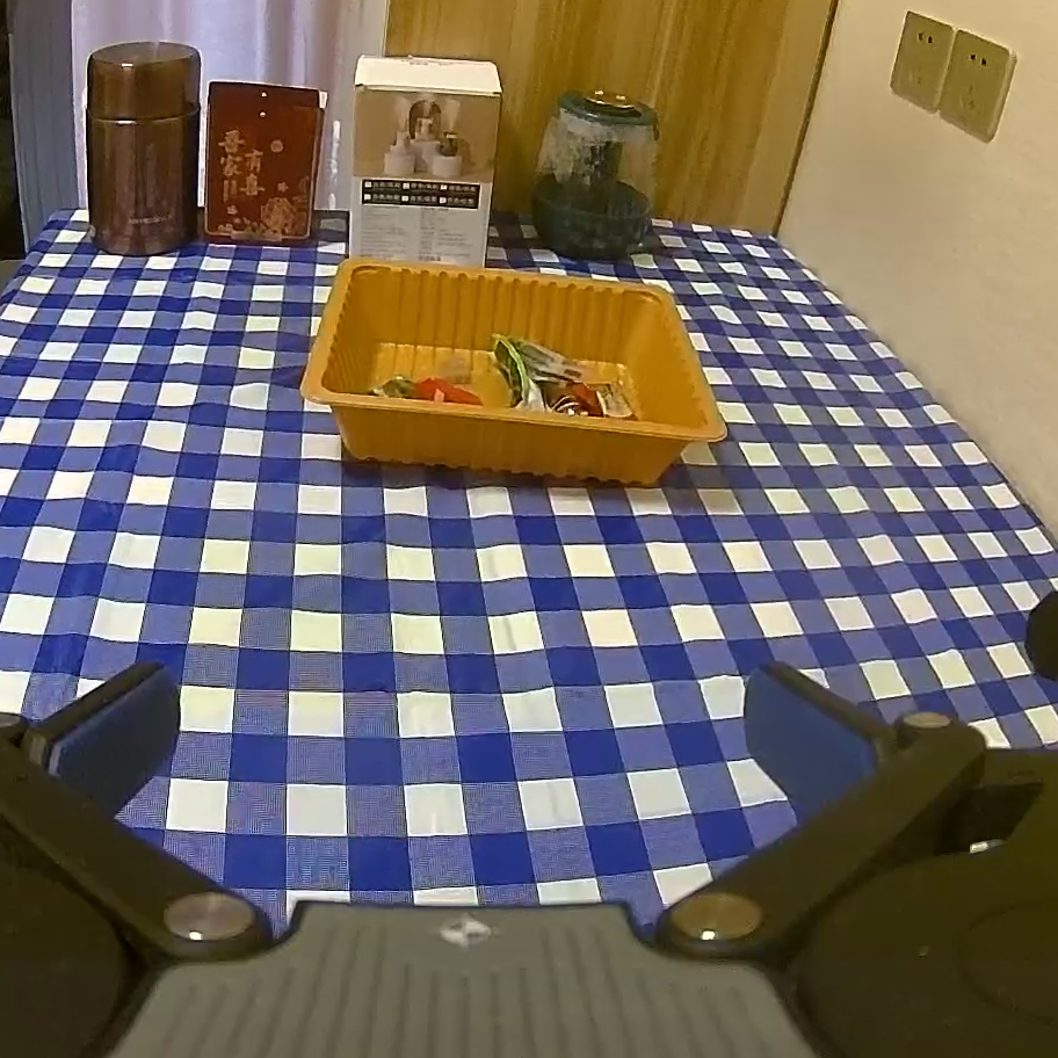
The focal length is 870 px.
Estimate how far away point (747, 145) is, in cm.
94.8
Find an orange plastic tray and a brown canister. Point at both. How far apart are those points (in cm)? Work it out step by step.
Orange plastic tray: pixel (392, 318), depth: about 70.2 cm
Brown canister: pixel (140, 87), depth: about 69.9 cm
Gap in the image plane: about 32.4 cm
Depth gap = 70.2 - 69.9 = 0.3 cm
Distance = sqrt(gap in the image plane^2 + depth gap^2) = sqrt(32.4^2 + 0.3^2) = 32.4 cm
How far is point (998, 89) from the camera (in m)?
0.618
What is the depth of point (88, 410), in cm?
58.5
